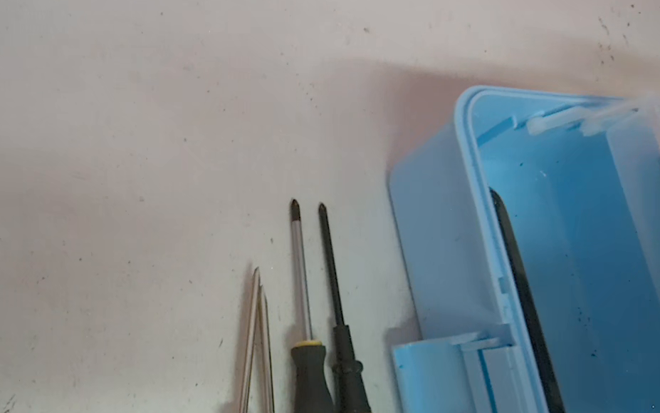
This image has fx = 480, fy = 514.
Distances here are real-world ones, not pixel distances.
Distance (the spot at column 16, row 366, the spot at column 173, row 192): 10.4 centimeters
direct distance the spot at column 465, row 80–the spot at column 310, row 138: 14.3 centimeters
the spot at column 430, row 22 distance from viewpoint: 37.6 centimeters
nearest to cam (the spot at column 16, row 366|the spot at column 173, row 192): the spot at column 16, row 366
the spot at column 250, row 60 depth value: 28.8 centimeters
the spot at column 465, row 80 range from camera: 37.3 centimeters
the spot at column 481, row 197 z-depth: 23.5 centimeters
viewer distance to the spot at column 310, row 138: 29.0 centimeters
